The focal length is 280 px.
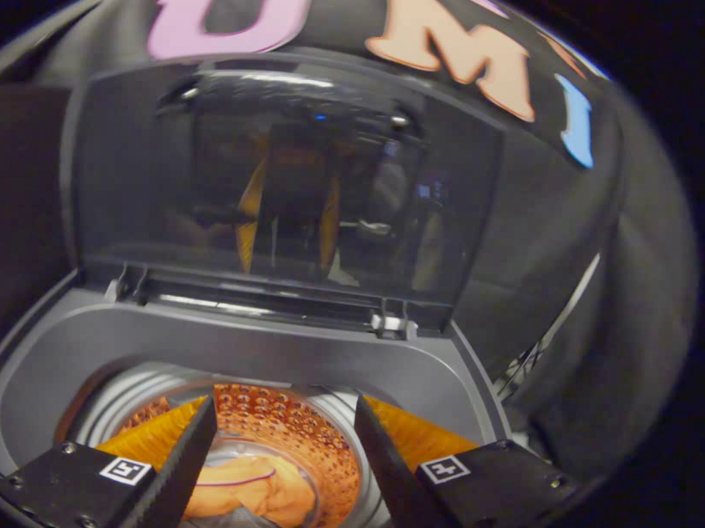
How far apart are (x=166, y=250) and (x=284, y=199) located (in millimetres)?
107

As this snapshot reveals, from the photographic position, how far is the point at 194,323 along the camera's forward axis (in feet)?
0.60

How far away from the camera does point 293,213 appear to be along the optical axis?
0.656 ft

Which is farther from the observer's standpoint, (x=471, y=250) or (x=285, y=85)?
(x=471, y=250)

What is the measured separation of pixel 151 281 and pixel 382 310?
19.7 cm

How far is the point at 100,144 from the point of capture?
13.6 cm

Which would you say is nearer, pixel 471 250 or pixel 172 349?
pixel 172 349

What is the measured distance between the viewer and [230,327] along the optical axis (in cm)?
19.0

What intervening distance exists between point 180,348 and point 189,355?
0.035 ft

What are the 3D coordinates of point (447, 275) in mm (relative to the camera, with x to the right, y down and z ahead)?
(85, 10, 243)

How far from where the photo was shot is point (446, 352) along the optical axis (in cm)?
21.8

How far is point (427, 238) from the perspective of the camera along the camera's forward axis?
0.23 metres

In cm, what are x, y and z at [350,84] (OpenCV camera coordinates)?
(0.8, -14.5, 16.0)

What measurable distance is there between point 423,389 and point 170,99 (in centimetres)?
32.4

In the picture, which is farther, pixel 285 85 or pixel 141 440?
pixel 285 85

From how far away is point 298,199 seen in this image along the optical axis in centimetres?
19.5

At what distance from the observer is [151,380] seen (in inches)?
7.04

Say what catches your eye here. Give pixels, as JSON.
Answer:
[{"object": "crumpled orange garment", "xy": [262, 490]}, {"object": "top-loading washing machine", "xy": [21, 383]}, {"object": "round perforated drum", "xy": [287, 418]}]
